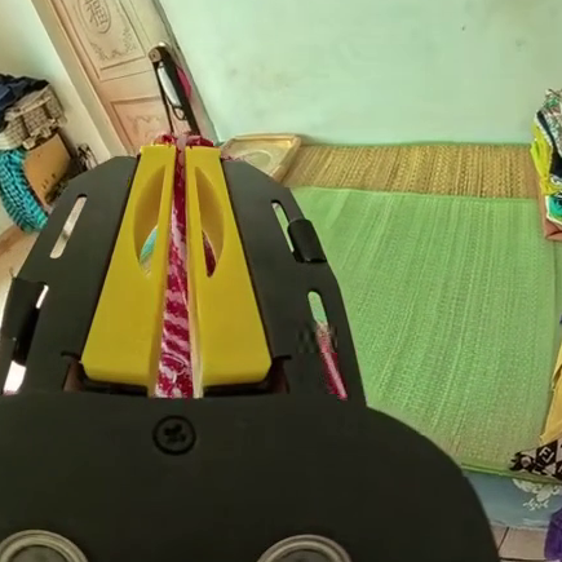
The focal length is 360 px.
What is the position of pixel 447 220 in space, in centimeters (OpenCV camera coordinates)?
(61.2, -17.9, 127.6)

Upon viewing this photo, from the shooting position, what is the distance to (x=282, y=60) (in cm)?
150.0

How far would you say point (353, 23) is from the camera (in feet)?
4.103

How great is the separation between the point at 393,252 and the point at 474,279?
0.968 ft

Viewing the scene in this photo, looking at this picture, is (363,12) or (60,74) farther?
(60,74)

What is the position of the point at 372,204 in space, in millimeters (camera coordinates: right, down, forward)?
(373, -282, 1431)

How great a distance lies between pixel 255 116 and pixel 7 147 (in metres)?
2.147

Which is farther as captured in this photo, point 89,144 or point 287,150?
point 89,144

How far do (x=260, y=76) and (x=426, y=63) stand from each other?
2.696 feet

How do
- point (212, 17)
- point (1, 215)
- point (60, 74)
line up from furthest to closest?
point (1, 215)
point (60, 74)
point (212, 17)

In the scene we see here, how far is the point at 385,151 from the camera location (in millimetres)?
1618

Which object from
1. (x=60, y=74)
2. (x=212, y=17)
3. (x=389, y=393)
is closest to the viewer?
(x=389, y=393)

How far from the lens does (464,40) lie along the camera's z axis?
3.775 ft

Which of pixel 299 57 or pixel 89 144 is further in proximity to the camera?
pixel 89 144

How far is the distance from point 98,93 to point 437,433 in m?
2.909

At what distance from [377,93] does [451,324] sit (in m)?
1.037

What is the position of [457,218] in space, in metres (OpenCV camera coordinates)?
(0.648, -0.178, 1.263)

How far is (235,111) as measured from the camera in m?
1.859

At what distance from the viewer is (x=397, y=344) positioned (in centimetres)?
103.4

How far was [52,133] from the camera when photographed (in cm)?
247.8

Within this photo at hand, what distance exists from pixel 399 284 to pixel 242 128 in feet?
4.328

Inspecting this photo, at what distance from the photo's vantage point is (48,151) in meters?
2.503

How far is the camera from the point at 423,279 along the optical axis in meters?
1.160
